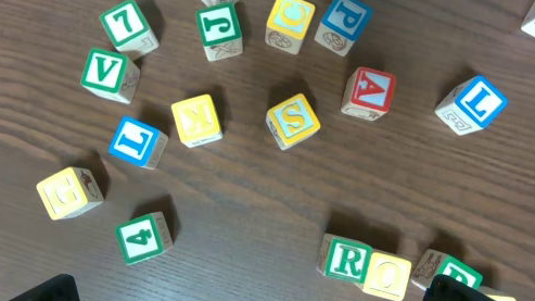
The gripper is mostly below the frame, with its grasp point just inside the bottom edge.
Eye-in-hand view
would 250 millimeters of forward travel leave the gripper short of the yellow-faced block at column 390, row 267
No.
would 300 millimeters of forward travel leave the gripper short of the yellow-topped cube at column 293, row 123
No.
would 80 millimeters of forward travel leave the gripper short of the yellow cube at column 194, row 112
Yes.
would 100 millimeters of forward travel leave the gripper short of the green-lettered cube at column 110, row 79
Yes.
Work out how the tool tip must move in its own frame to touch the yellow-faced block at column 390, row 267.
Go 101 millimeters right, 100 millimeters down and 124 millimeters forward.
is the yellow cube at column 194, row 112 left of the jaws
Yes.
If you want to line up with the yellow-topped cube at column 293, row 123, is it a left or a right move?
I'm going with right.
